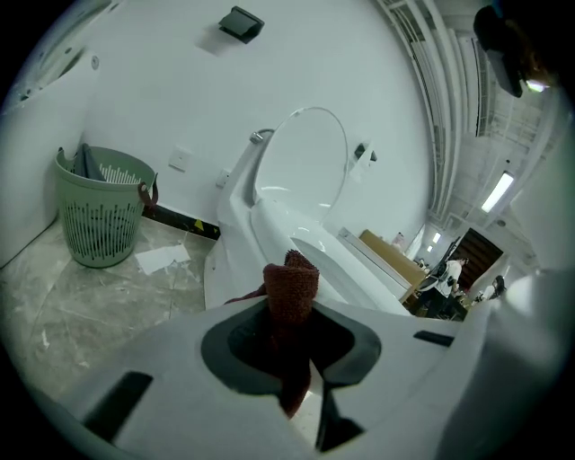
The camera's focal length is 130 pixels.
- How far away from the viewer does the dark red cloth at pixel (291,296) sit?
A. 12.7 inches B. 3.1 inches C. 1.5 inches D. 6.3 inches
- B. 3.1 inches
- Camera distance of the surface at (337,275)?
A. 29.8 inches B. 14.4 inches C. 61.6 inches
- B. 14.4 inches
- I want the one farther from the camera, the surface at (296,118) or the surface at (397,263).
A. the surface at (397,263) B. the surface at (296,118)
- A. the surface at (397,263)
